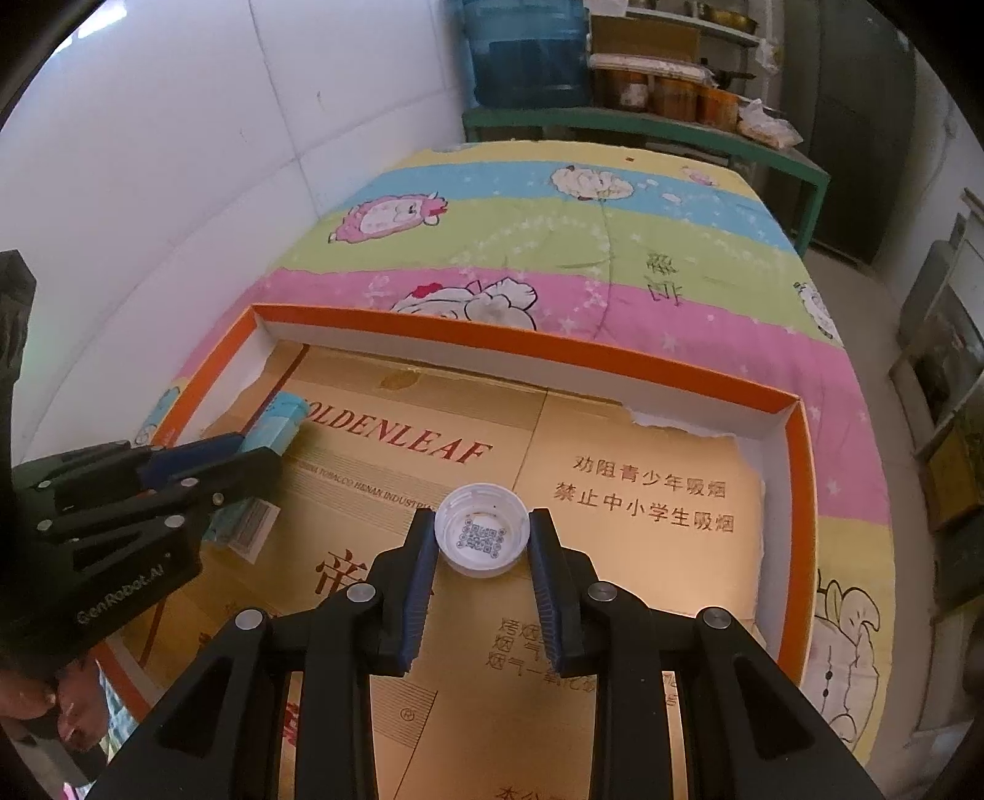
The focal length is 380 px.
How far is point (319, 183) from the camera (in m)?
0.351
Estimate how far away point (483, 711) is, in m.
0.099
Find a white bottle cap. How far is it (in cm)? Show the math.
Pixel: (480, 523)
Endpoints: (482, 483), (482, 577)
Size in the image = 577 - 483 = 94 px
Physical size: about 3.2 cm
Depth = focal length * physical size / size in the image = 380 * 3.2 / 94 = 12.9 cm
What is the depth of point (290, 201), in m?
0.320
